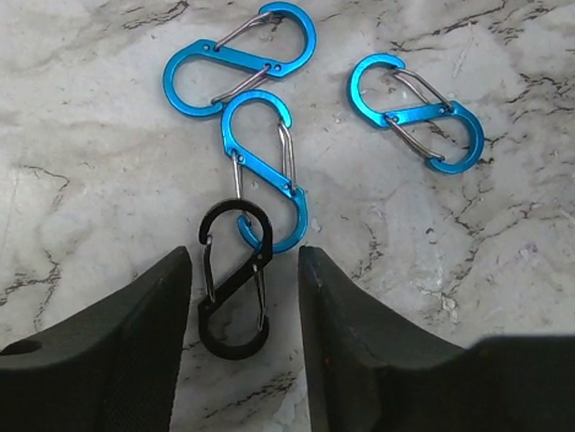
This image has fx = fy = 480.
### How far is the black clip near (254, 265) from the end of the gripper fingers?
It's 0.6 cm.

